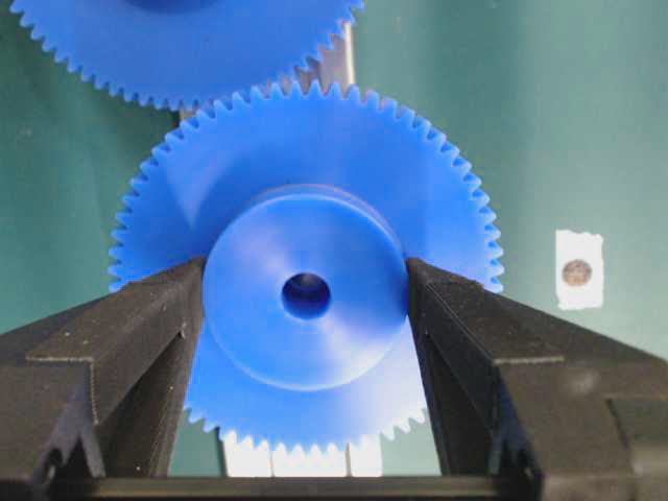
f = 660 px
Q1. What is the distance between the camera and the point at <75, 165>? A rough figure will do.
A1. 10 inches

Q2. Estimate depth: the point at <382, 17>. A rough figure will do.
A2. 10 inches

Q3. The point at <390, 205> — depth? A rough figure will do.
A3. 7 inches

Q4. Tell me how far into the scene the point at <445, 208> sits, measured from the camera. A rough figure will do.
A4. 7 inches

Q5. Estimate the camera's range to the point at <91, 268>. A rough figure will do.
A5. 10 inches

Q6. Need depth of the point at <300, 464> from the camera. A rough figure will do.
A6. 10 inches

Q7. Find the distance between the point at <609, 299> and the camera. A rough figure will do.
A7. 10 inches

